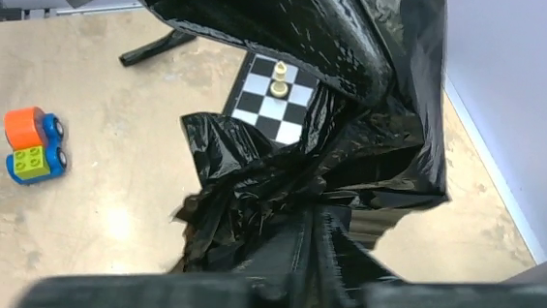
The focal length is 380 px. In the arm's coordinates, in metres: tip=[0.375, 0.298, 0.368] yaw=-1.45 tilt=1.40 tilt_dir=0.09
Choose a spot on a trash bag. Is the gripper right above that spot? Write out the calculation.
Trash bag: at (368, 152)
Where the gripper would land: (312, 211)
Offset right in the picture ≈ 0.010 m
Offset up in the picture ≈ 0.000 m
Picture right, in the arm's axes = (cos(yaw), sin(yaw)) = (cos(-1.45), sin(-1.45)) = (0.121, -0.993)
Picture up, in the arm's axes = (-sin(yaw), cos(yaw)) = (0.993, 0.121)
Move = offset right * picture right + offset up * picture up = 0.010 * (0.121, -0.993) + 0.000 * (0.993, 0.121) = (0.001, -0.010) m
Target = tip + move = (0.375, 0.298) + (0.001, -0.010) = (0.376, 0.288) m
Distance to move = sqrt(0.001^2 + (-0.010)^2) = 0.010 m
Lined up (within 0.02 m)? 0.010 < 0.02, so yes
